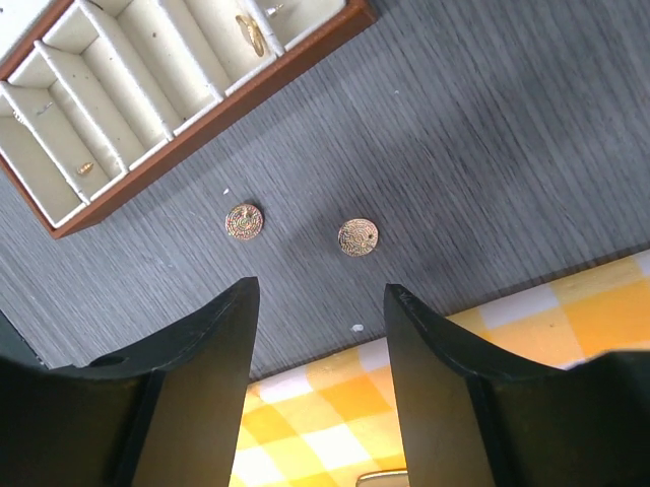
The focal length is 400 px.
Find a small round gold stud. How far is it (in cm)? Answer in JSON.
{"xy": [358, 233], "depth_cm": 15.5}
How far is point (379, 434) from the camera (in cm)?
18.2
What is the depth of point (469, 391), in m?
0.060
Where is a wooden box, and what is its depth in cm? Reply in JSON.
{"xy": [116, 86], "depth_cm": 15.7}
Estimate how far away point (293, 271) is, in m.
0.171
